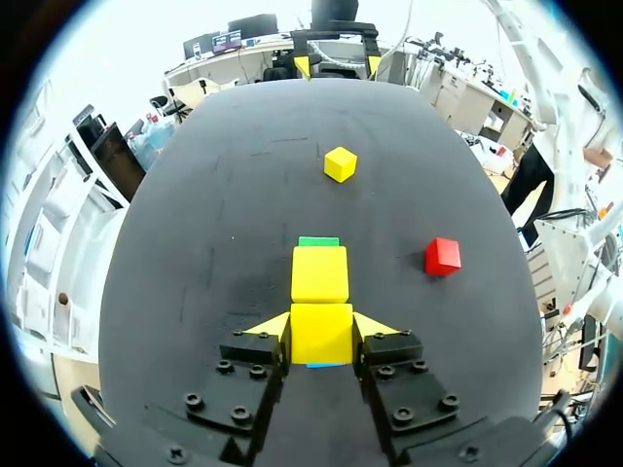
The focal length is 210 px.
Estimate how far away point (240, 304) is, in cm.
18.6
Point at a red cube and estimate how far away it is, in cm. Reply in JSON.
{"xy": [442, 252], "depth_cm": 18.4}
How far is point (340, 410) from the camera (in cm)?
13.7
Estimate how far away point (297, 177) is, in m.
0.269
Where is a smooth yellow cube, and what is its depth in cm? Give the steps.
Pixel: (318, 267)
Edges: (319, 246), (319, 303)
Size in the image = 303 - 246 = 57 px
True size ≈ 3.1 cm
Depth = focal length × true size / size in the image = 210 × 3.1 / 57 = 11.4 cm
